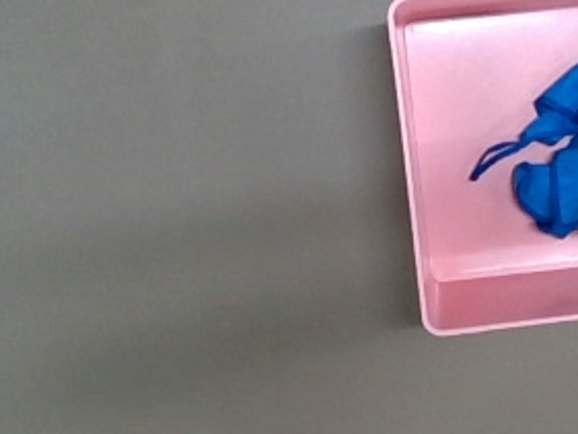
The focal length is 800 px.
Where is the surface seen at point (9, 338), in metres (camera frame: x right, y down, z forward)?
(-0.238, 0.103, 0.739)

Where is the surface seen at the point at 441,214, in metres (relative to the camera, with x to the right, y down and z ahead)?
(0.129, -0.002, 0.665)

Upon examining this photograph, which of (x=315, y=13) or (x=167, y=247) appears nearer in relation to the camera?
(x=315, y=13)

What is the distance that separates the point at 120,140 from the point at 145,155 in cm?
2.3

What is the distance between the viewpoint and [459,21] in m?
0.628

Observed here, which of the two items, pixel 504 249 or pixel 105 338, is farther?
pixel 105 338

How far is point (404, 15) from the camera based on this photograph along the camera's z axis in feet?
1.956

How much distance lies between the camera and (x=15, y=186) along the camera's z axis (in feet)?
2.325

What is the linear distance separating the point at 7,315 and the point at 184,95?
248 millimetres

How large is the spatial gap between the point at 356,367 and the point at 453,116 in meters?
0.232

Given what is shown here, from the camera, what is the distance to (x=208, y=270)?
700 millimetres

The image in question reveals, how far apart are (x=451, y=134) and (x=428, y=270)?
0.114 meters

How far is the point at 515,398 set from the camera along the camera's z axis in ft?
2.246

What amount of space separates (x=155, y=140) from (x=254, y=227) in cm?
10.9

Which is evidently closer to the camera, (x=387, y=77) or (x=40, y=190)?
(x=387, y=77)

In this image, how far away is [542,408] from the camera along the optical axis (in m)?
0.683

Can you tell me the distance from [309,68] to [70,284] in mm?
277

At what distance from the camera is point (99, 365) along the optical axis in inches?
28.82

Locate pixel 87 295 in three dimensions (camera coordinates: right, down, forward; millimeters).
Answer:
(-169, 65, 720)

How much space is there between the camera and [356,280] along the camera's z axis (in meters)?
0.683

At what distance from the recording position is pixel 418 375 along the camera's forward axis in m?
0.693
